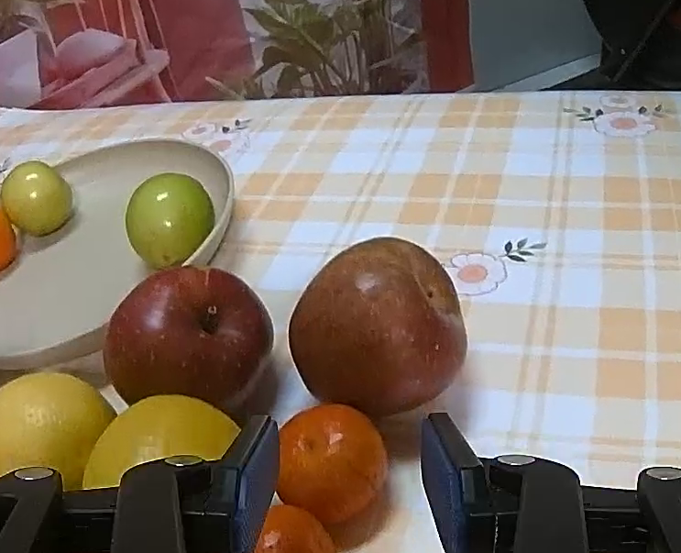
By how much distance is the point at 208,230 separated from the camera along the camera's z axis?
341 millimetres

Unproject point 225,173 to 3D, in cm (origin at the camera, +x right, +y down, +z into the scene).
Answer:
(-6.5, -5.7, 37.6)

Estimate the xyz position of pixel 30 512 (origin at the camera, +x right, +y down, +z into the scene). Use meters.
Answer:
(-0.040, 0.030, 0.077)

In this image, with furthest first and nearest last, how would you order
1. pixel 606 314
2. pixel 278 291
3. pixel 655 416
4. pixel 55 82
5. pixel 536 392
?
1. pixel 55 82
2. pixel 278 291
3. pixel 606 314
4. pixel 536 392
5. pixel 655 416

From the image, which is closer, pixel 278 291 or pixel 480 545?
pixel 480 545

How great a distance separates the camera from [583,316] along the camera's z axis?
10.81 inches

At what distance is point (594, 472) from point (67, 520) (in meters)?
0.184

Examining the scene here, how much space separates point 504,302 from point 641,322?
6.1cm

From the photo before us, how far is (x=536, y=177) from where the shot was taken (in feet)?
1.190

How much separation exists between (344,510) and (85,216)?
0.931 feet

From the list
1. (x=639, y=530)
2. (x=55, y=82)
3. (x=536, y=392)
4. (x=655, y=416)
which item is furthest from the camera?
(x=55, y=82)

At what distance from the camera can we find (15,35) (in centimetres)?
67.6

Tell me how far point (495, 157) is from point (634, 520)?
1.062 ft

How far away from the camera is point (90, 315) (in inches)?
13.29

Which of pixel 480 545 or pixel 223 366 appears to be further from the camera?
pixel 223 366

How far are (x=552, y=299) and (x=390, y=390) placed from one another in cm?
9.9

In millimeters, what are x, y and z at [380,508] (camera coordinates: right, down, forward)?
(14, 80, 226)

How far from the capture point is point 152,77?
0.810m

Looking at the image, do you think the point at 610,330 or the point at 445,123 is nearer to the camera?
the point at 610,330

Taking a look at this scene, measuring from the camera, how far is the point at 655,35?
1219 millimetres

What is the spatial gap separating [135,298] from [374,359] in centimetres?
9.4

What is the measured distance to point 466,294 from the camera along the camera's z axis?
30.0 cm

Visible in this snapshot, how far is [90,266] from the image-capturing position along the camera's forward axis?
37.1cm
